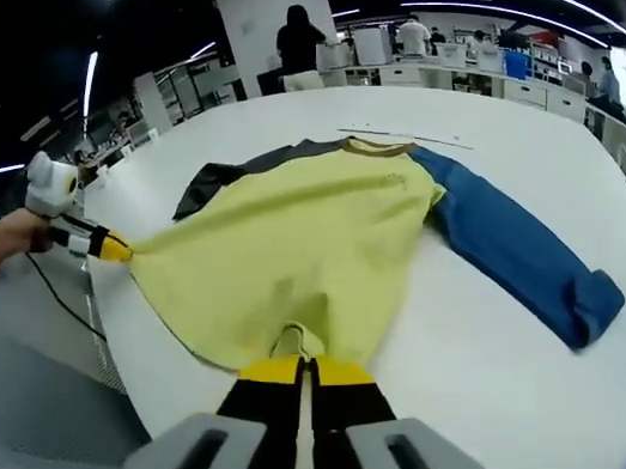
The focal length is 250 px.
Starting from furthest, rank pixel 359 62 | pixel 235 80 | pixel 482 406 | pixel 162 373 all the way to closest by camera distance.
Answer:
pixel 235 80, pixel 359 62, pixel 162 373, pixel 482 406

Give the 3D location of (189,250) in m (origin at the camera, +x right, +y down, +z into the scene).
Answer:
(-0.160, 0.021, 0.301)

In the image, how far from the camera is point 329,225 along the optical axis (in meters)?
0.278

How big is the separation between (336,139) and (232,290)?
1.257 feet

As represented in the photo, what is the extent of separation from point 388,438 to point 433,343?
12.7 centimetres

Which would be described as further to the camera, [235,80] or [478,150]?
[235,80]

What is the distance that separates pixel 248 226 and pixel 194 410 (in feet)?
0.731

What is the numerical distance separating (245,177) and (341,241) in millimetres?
246

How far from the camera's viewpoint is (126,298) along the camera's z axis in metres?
0.257

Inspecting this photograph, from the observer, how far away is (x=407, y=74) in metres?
1.826

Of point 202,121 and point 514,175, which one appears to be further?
point 202,121

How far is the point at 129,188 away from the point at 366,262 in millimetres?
774

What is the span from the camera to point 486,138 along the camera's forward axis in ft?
1.304

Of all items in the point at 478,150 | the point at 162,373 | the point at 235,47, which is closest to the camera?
the point at 162,373

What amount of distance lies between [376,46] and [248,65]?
166.6cm

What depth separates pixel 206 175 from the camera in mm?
437

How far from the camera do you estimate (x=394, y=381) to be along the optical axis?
5.63 inches

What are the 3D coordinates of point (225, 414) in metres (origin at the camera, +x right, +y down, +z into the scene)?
(-0.027, 0.057, 0.061)

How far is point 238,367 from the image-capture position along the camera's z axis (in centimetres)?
16.6

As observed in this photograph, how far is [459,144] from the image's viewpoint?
0.389 m

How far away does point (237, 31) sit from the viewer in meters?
2.322

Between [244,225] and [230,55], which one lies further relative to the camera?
[230,55]

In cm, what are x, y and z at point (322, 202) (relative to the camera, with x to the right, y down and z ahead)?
(1.2, -4.0, 31.8)
